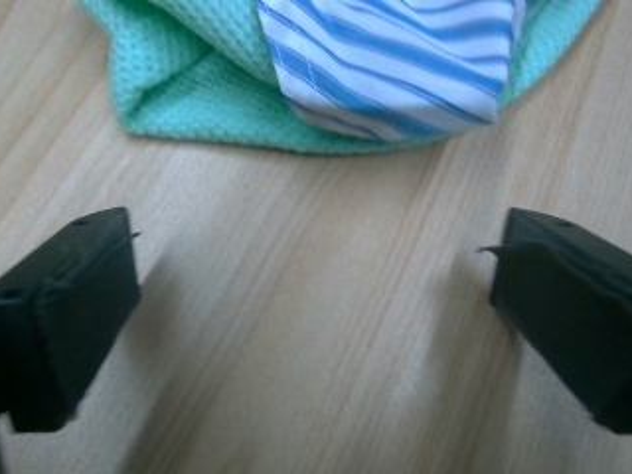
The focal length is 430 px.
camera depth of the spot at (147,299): 0.098 metres.
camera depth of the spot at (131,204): 0.106 metres.
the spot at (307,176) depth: 0.111 metres.
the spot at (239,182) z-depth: 0.110 metres.
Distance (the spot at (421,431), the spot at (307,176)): 0.065 metres.
